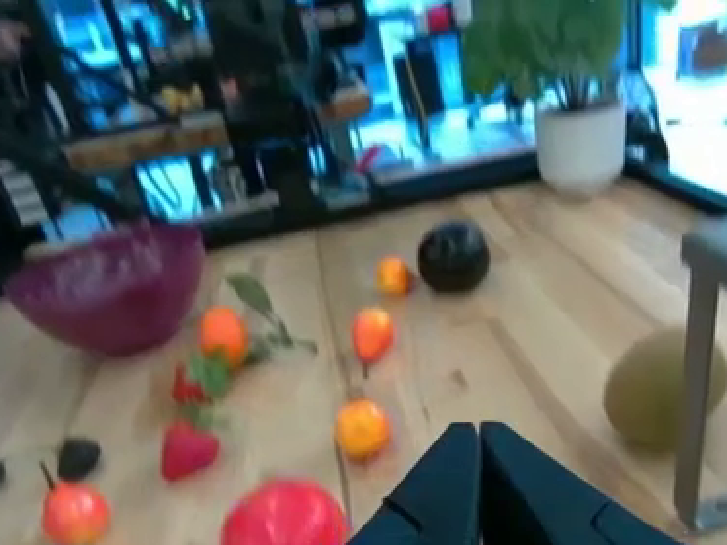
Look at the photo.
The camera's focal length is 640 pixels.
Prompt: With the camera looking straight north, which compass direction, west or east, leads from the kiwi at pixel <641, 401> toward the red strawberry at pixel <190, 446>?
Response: west

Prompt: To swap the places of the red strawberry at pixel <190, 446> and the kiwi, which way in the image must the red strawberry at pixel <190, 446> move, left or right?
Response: right

